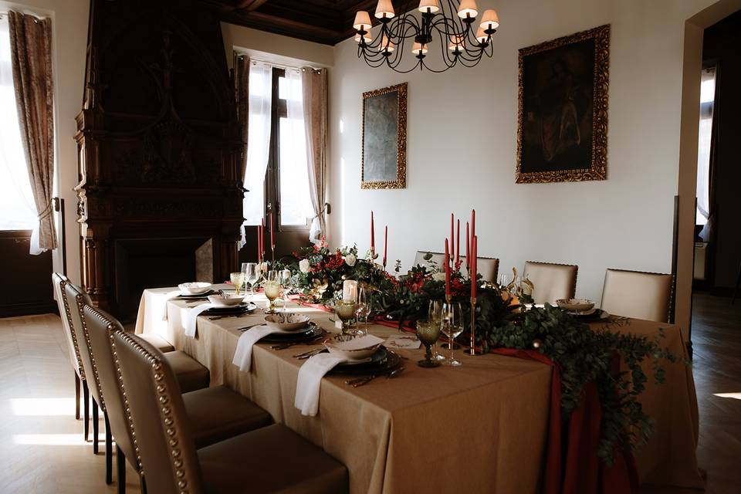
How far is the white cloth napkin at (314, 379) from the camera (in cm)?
169.9
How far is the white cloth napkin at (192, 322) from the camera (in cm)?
265.0
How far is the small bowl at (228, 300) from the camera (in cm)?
268.6
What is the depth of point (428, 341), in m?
1.754
